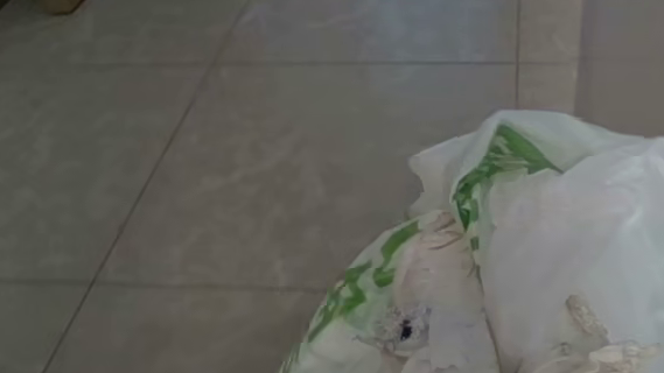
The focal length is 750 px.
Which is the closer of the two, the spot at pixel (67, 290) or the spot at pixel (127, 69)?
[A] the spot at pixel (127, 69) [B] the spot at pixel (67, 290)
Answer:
B
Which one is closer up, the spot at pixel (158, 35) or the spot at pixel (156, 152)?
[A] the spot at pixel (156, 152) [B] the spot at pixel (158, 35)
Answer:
A
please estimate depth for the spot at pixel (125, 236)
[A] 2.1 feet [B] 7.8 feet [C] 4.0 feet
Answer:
C
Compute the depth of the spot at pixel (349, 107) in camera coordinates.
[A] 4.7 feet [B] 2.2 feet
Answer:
A
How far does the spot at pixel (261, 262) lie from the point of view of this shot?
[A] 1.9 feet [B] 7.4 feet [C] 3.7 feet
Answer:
C
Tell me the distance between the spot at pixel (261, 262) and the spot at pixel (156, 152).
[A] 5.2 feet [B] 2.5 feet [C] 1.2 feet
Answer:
C
